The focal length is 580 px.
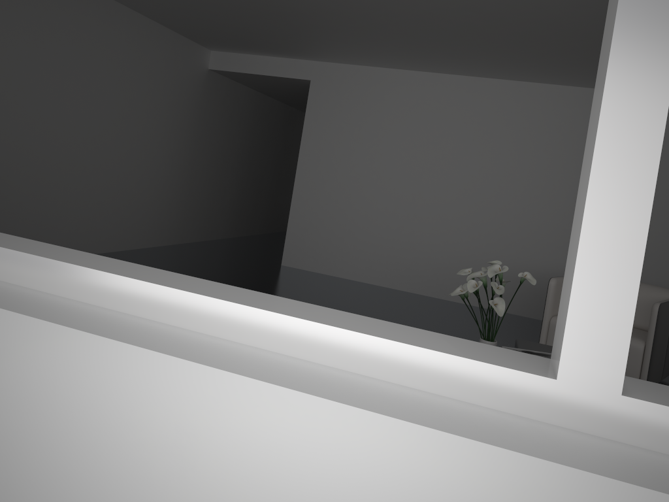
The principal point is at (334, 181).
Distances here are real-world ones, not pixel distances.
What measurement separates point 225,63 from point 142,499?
644 cm

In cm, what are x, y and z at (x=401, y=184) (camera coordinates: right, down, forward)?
(77, 3, 658)

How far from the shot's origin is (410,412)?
73cm

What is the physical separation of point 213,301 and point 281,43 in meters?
5.62

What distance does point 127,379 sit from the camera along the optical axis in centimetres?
133

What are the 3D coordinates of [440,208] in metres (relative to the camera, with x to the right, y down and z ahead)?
(1.19, 0.29, 6.44)

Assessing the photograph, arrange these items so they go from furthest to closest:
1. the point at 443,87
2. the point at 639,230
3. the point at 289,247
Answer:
the point at 289,247 → the point at 443,87 → the point at 639,230

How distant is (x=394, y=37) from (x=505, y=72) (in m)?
1.43

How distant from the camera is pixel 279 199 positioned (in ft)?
33.8

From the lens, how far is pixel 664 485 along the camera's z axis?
25.3 inches

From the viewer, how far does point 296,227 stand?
6925mm

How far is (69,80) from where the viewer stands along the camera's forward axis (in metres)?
5.15

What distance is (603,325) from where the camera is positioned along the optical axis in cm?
76

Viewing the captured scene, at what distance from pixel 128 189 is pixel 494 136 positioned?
13.2 ft

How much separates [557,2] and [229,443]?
346 cm

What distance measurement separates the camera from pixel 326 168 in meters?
6.85

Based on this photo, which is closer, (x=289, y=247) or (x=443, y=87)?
(x=443, y=87)

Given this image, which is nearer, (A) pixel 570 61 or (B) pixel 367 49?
(A) pixel 570 61

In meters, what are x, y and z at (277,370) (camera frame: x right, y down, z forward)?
(-0.08, 0.27, 0.81)

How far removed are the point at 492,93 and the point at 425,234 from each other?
1733mm

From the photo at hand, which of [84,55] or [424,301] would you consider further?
[424,301]

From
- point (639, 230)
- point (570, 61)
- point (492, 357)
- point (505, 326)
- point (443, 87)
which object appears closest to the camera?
point (639, 230)

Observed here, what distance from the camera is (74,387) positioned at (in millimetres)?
1369
